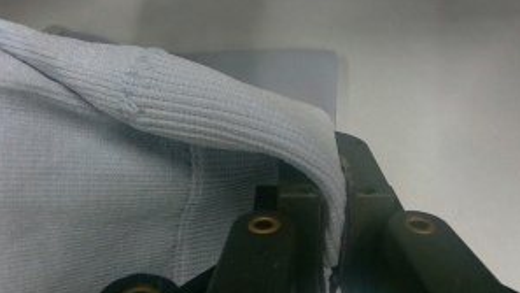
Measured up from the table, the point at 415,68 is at 0 mm.
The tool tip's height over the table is 56 mm.
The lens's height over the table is 168 mm.
